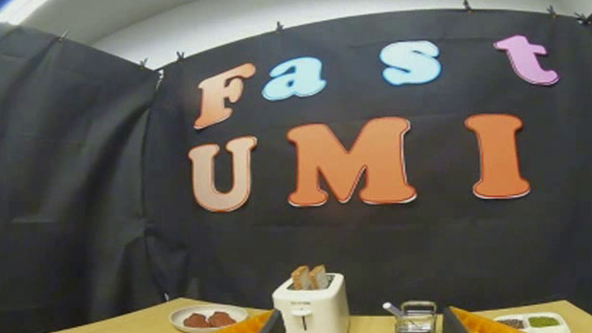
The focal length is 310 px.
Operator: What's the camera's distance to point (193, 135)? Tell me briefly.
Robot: Somewhere near 46.0in.
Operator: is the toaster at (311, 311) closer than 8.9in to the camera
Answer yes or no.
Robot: no
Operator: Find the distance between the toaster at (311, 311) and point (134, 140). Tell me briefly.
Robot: About 42.1in.
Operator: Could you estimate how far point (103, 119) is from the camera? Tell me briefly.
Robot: 41.8in or so.
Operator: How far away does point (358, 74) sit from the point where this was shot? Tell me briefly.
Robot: Maybe 37.0in.
